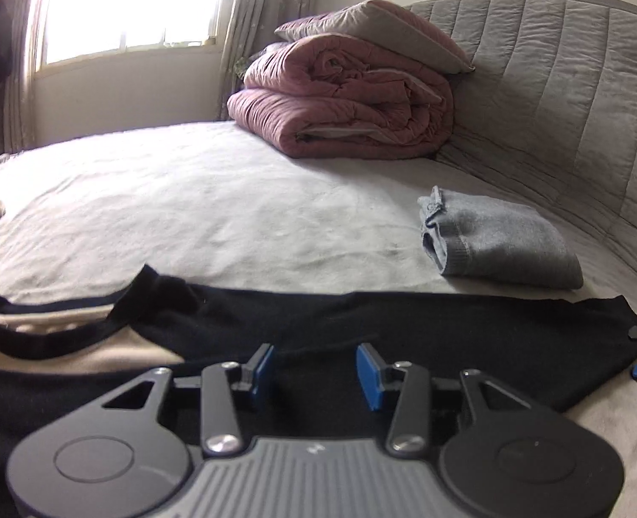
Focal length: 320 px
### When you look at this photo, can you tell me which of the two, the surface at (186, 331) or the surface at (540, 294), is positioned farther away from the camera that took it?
The surface at (540, 294)

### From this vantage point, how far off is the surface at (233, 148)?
About 697 mm

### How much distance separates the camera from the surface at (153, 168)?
About 534 mm

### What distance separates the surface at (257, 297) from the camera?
About 227 mm

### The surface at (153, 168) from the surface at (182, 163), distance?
About 61 mm

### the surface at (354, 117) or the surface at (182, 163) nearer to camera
The surface at (182, 163)

